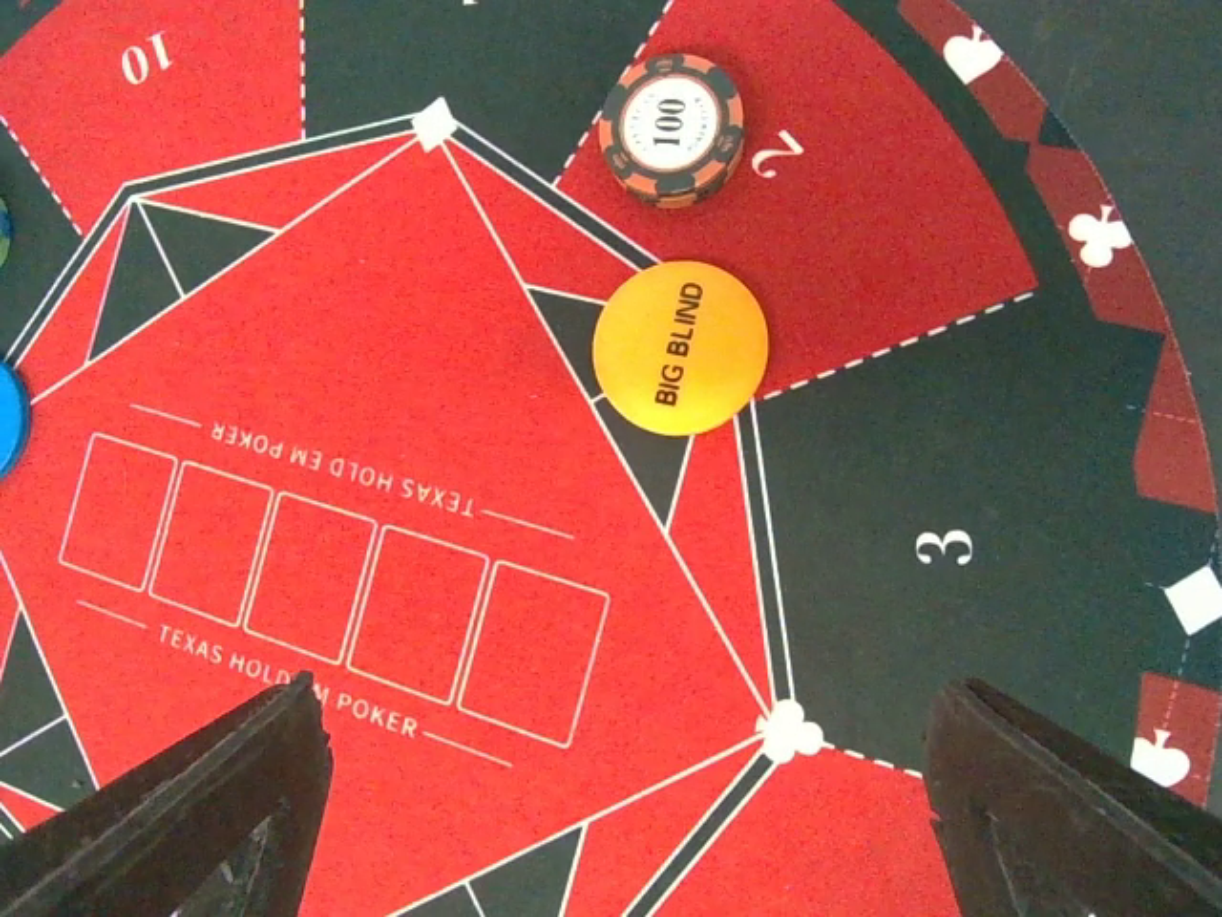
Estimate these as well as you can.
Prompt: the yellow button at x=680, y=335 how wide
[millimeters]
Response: roughly 48 mm

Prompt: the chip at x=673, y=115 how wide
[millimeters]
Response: roughly 40 mm

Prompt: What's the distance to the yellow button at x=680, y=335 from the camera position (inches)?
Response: roughly 8.1 in

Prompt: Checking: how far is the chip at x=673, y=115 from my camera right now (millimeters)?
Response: roughly 204 mm

